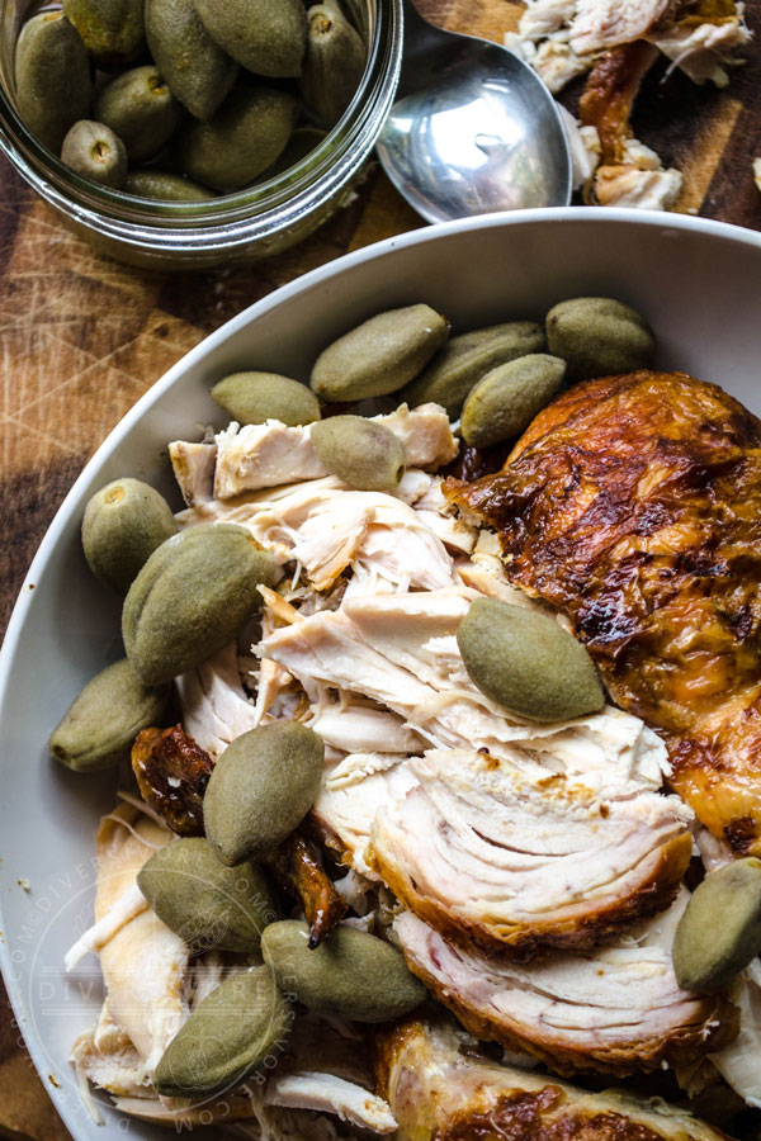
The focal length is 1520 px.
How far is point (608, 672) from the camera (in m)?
0.319
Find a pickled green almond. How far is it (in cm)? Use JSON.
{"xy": [341, 973], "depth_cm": 31.7}
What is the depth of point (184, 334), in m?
0.383
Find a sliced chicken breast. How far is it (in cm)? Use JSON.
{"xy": [577, 1000], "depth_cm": 30.9}
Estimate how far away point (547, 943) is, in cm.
30.7
